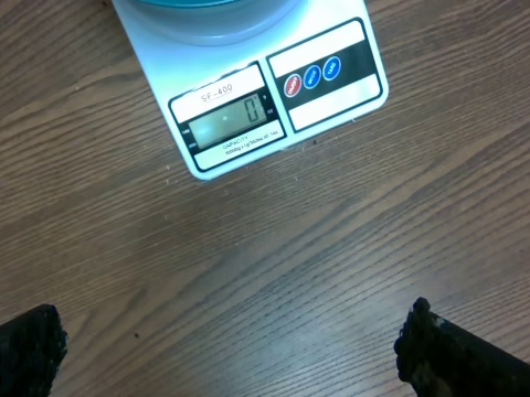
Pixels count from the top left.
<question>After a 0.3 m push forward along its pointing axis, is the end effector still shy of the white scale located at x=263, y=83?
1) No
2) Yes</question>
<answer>1) No</answer>
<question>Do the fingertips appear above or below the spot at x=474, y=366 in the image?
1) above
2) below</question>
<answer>1) above</answer>
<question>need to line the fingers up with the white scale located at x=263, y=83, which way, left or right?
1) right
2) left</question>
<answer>1) right</answer>
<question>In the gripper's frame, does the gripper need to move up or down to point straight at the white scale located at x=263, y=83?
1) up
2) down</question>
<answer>1) up</answer>
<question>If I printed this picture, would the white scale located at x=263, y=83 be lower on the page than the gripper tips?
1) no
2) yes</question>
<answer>1) no</answer>
